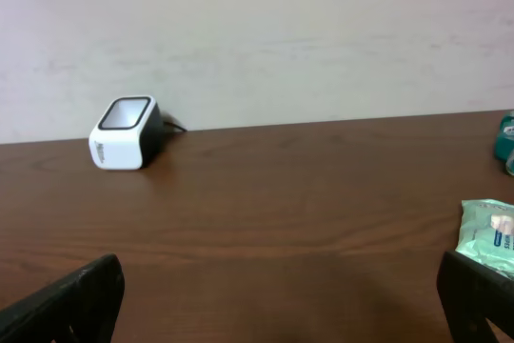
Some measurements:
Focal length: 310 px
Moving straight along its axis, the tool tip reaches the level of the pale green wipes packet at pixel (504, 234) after 0.160 meters.
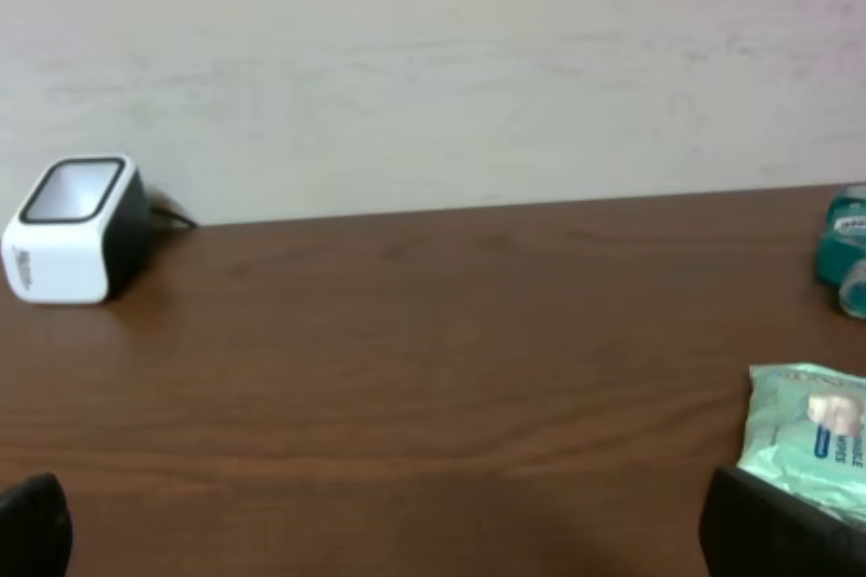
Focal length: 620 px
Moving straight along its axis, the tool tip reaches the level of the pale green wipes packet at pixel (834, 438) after 0.158 meters.
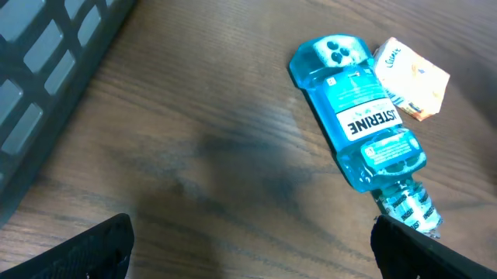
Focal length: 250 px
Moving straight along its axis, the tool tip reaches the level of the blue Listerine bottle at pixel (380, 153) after 0.095 meters.
